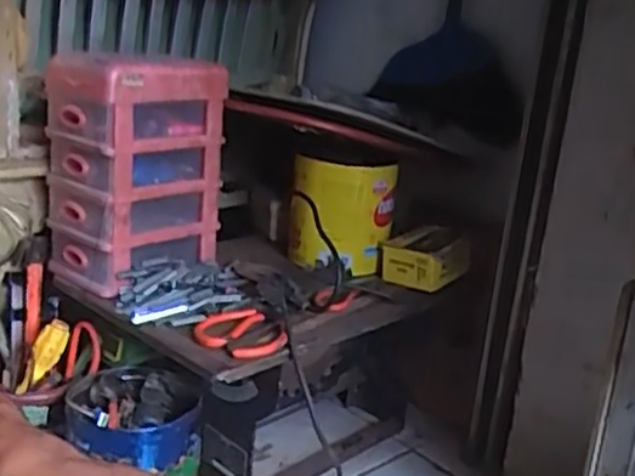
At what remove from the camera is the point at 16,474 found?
0.825 ft

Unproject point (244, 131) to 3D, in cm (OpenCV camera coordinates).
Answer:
(-10.5, -15.3, 110.5)

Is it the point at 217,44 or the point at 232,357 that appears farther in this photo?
the point at 217,44

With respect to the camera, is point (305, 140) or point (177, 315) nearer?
point (177, 315)

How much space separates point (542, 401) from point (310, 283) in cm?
32.7

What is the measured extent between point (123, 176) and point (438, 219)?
43.5 cm

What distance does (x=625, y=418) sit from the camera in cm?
73.5

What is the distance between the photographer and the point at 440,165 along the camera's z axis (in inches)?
39.12

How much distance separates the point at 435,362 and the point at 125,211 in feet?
1.77

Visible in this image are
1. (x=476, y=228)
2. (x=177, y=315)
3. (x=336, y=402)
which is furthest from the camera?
(x=336, y=402)

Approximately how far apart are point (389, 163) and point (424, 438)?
40.0 cm

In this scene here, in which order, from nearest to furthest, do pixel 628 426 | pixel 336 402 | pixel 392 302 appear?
pixel 628 426 < pixel 392 302 < pixel 336 402

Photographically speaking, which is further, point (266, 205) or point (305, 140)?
point (266, 205)

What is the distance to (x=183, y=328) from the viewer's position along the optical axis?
2.747 ft

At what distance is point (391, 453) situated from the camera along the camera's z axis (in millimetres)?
1072

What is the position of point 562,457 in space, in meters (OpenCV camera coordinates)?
(0.302, 0.270, 0.936)

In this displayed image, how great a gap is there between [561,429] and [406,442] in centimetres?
24.2

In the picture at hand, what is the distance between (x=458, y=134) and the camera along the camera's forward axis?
3.481ft

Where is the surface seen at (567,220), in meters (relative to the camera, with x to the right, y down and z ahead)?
(0.296, -0.021, 0.899)

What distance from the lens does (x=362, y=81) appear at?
134.3 cm

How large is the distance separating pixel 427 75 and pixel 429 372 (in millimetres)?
469

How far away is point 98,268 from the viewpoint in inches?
35.42

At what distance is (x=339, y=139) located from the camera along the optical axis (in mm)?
928
